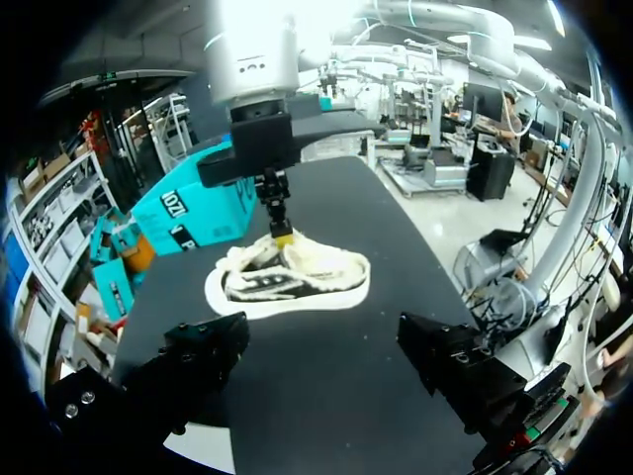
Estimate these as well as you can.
Query: Tell me which of pixel (415,193) and pixel (220,162) sits nearer to the lens.
Result: pixel (220,162)
Query: Report the depth value at pixel (333,254).
Result: 31.0 cm
Query: How far apart are pixel (381,247) and pixel (148,277) in real space, point to point?
Result: 56.3 cm
Query: How far away from the viewer does pixel (343,124) sit?
Result: 135.7 cm
Query: How much is the distance from pixel (333,254) to pixel (325,406)?
Result: 21.1 cm
Query: Estimate how far from the lens pixel (148,277) is.
Result: 38.9 cm
